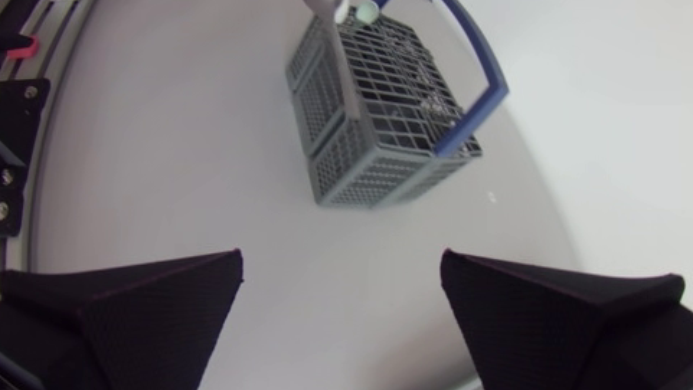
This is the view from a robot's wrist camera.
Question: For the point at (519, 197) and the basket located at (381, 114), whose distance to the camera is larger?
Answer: The point at (519, 197).

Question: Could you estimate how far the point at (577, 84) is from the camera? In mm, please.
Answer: 588 millimetres.

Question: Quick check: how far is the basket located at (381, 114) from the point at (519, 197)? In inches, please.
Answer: 17.1 inches.

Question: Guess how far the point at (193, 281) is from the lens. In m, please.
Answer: 0.074 metres.

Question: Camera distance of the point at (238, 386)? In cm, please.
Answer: 22.6 centimetres.

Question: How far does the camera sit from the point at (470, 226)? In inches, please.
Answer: 18.0 inches.

